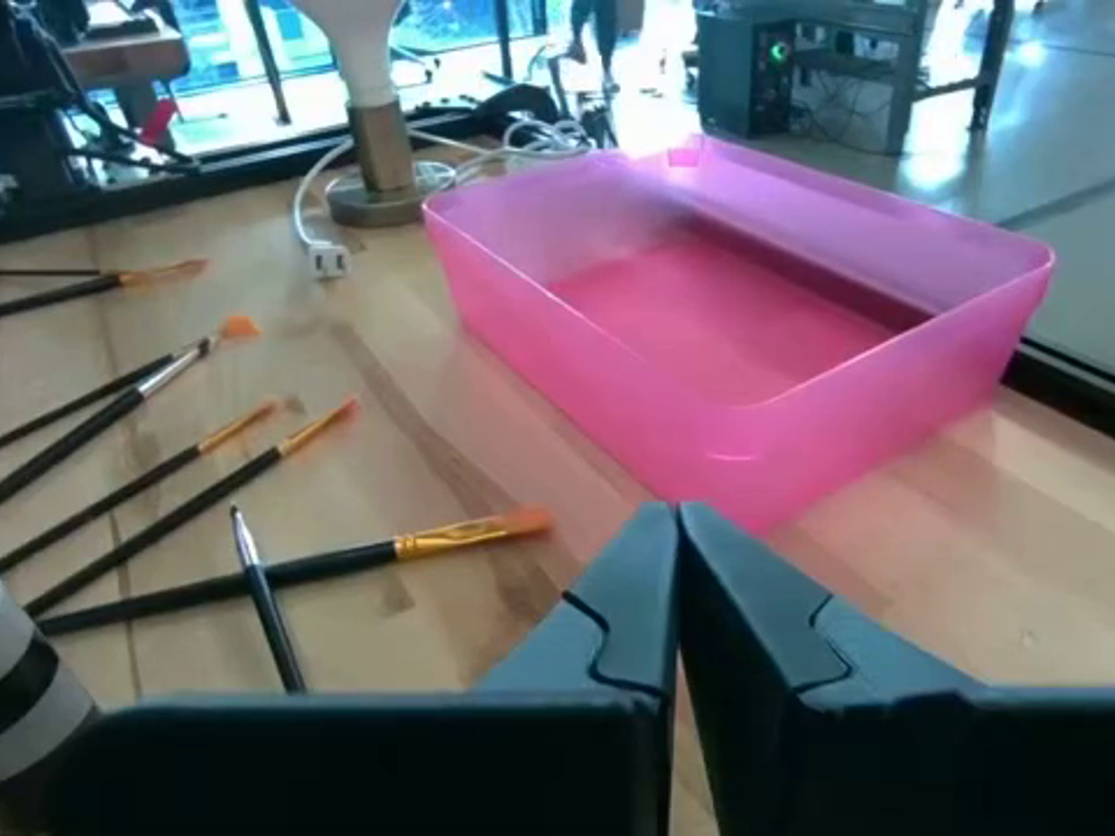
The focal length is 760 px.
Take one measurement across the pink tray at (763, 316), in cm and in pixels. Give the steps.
Actual size ≈ 26.6 cm
Edge pixels: (433, 239), (969, 408)
Size in pixels = √((969 − 433)² + (408 − 239)²) = 562 px
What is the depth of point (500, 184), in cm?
41.6
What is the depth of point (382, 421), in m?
0.352
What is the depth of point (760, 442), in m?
0.241
